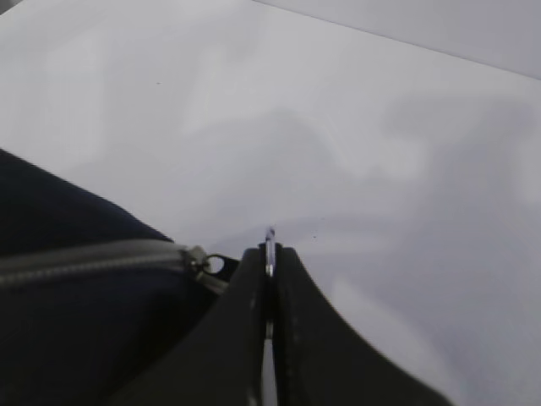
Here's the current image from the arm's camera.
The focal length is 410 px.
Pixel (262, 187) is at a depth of 29.4 cm.
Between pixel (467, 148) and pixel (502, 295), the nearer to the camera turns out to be pixel (502, 295).
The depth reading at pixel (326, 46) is 36.2 cm.
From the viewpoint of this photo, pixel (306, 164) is 29.9 cm away.
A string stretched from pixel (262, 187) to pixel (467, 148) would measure 14.2 cm.
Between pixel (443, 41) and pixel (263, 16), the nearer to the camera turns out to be pixel (443, 41).
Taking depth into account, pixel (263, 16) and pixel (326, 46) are 7.8 cm apart.
